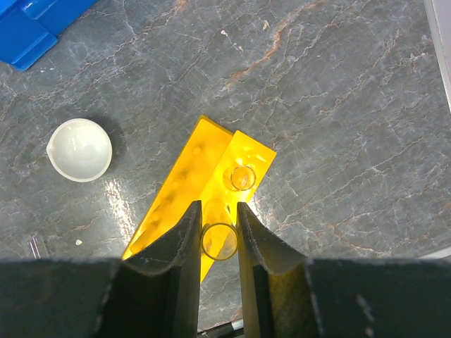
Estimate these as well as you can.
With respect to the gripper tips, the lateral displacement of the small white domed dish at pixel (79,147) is 152 mm left.
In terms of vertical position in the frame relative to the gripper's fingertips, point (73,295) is further down.
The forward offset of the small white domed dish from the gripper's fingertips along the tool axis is 127 mm.
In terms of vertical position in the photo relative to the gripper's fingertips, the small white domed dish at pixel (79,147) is further up.
